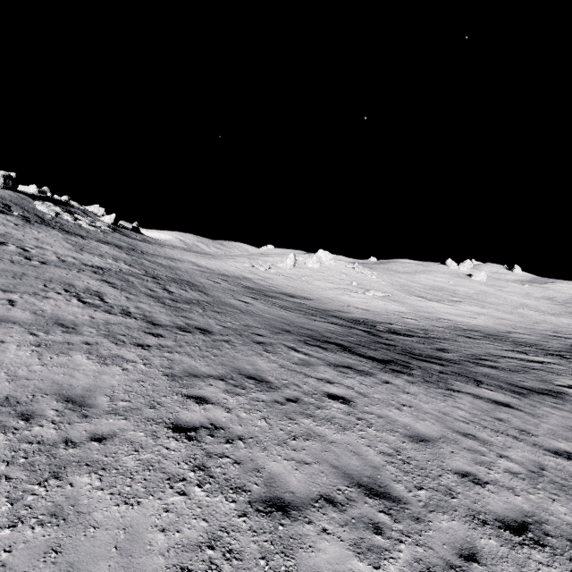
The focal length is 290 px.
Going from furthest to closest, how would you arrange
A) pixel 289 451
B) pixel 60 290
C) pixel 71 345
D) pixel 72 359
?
pixel 60 290, pixel 71 345, pixel 72 359, pixel 289 451

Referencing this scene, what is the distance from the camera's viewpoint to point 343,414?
23.4 feet

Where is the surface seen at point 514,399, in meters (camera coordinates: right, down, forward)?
(8.72, 4.32, 10.92)

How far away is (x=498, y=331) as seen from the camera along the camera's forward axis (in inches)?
1153

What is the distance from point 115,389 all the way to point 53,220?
34471 millimetres

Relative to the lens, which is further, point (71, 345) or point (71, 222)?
point (71, 222)

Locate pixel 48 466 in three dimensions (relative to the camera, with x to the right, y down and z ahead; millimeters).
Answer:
(-3338, 2546, 4023)

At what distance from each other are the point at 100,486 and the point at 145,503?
684mm

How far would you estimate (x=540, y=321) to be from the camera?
41156 millimetres

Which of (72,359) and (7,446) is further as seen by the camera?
(72,359)

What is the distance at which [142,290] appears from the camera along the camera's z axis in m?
14.9

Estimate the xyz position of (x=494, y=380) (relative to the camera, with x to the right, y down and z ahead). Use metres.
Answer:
(9.51, 4.30, 13.04)

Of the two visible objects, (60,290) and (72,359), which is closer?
(72,359)

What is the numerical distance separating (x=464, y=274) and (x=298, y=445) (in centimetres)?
8509

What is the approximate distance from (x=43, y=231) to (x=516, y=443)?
3222 centimetres

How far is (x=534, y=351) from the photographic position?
70.4ft

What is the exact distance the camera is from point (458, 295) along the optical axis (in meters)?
50.9

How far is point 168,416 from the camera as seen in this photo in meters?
5.64

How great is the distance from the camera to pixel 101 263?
19344mm

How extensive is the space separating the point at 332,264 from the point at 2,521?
47870 mm

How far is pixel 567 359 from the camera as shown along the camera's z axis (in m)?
20.2

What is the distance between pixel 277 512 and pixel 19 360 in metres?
6.51

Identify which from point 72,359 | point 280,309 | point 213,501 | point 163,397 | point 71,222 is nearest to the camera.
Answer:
point 213,501
